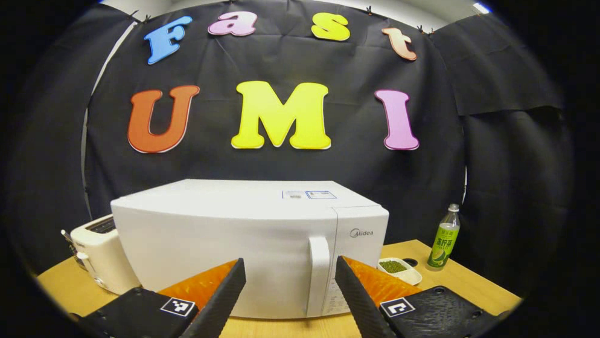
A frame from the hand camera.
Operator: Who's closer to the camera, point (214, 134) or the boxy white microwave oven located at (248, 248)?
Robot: boxy white microwave oven located at (248, 248)
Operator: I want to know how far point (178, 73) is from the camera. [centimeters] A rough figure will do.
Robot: 60
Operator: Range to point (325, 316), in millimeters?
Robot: 254
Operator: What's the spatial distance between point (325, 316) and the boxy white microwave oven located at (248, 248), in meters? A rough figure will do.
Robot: 0.23
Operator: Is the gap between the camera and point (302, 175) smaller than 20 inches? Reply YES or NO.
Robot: NO
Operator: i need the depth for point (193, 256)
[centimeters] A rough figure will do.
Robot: 21
